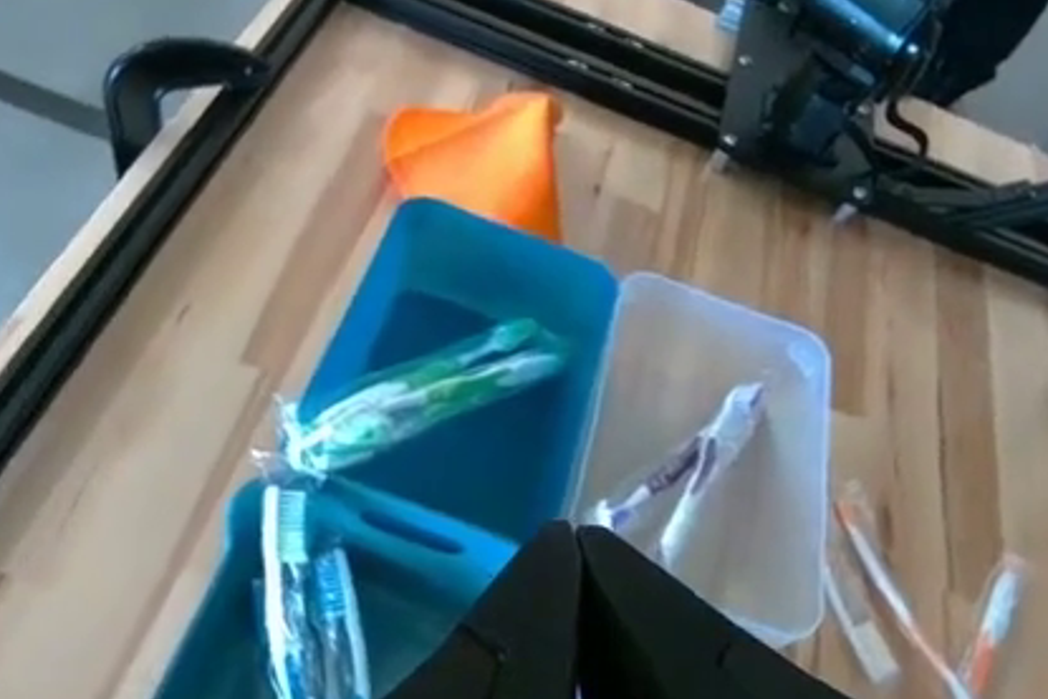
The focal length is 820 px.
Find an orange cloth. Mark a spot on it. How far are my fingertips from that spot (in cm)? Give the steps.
Where the fingertips would meet: at (573, 576), depth ≈ 11.0 cm
Orange cloth: at (468, 157), depth ≈ 48.9 cm
Forward = object depth - fingertip depth = 48.9 - 11.0 = 37.9 cm
Right of the fingertips ≈ -2.7 cm
Down from the fingertips ≈ -18.4 cm
Straight-line distance = √(forward² + right² + down²) = √(37.9² + (-2.7)² + (-18.4)²) = 42.2 cm
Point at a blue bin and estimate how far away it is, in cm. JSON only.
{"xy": [428, 561], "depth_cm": 36.7}
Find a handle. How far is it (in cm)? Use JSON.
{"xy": [170, 64], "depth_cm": 48.7}
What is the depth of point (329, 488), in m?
0.340
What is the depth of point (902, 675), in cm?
44.0
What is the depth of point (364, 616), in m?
0.384
